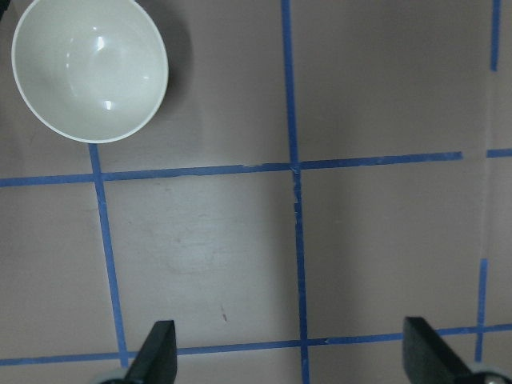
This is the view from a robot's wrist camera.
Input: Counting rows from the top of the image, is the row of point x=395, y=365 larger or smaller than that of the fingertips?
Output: The row number is larger for point x=395, y=365.
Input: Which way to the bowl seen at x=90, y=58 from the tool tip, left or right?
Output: My answer: left.
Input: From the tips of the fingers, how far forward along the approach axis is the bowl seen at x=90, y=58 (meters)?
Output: Approximately 0.277 meters.
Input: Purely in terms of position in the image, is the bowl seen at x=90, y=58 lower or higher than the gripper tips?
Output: In the image, the bowl seen at x=90, y=58 appears higher than the gripper tips.
